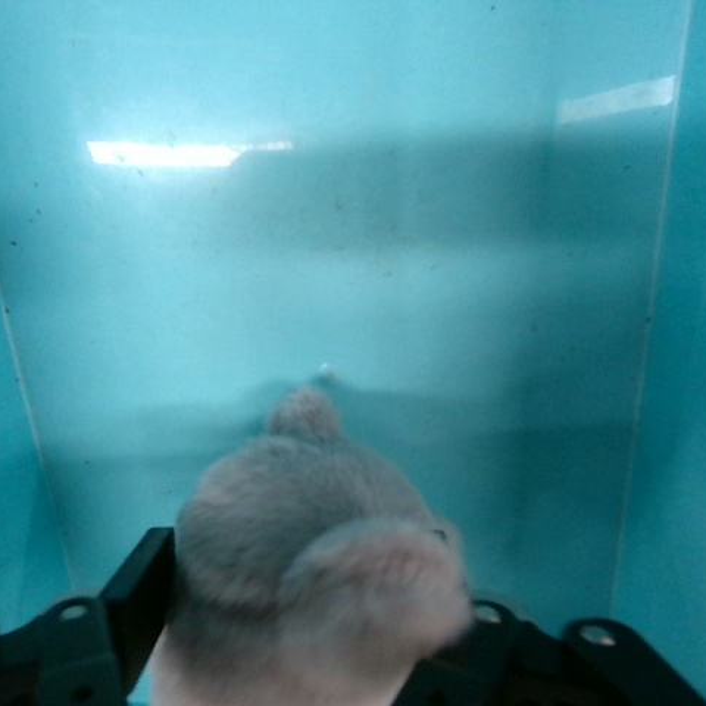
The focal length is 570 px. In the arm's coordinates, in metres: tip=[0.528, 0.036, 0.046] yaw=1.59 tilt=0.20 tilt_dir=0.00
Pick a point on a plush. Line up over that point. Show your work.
Plush: at (321, 581)
Going straight down, the gripper lands at: (295, 574)
Offset right in the picture ≈ 0.009 m
Offset up in the picture ≈ 0.024 m
Picture right, in the arm's axes = (cos(yaw), sin(yaw)) = (cos(1.59), sin(1.59)) = (-0.019, 1.000)
Picture up, in the arm's axes = (-sin(yaw), cos(yaw)) = (-1.000, -0.019)
Move = offset right × picture right + offset up × picture up = 0.009 × (-0.019, 1.000) + 0.024 × (-1.000, -0.019) = (-0.024, 0.009) m
Target = tip + move = (0.528, 0.036) + (-0.024, 0.009) = (0.504, 0.045) m
Distance to move = √((-0.024)² + 0.009²) = 0.026 m
Already lined up (within 0.02 m)? 0.026 ≥ 0.02, so no
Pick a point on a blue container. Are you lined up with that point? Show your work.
Blue container: at (505, 221)
Going straight down, the gripper lands at: (295, 574)
Offset right in the picture ≈ 0.069 m
Offset up in the picture ≈ 0.096 m
Picture right, in the arm's axes = (cos(yaw), sin(yaw)) = (cos(1.59), sin(1.59)) = (-0.019, 1.000)
Picture up, in the arm's axes = (-sin(yaw), cos(yaw)) = (-1.000, -0.019)
Move = offset right × picture right + offset up × picture up = 0.069 × (-0.019, 1.000) + 0.096 × (-1.000, -0.019) = (-0.097, 0.067) m
Target = tip + move = (0.528, 0.036) + (-0.097, 0.067) = (0.431, 0.103) m
Distance to move = √((-0.097)² + 0.067²) = 0.118 m
Lined up (within 0.02 m)? 0.118 ≥ 0.02, so no
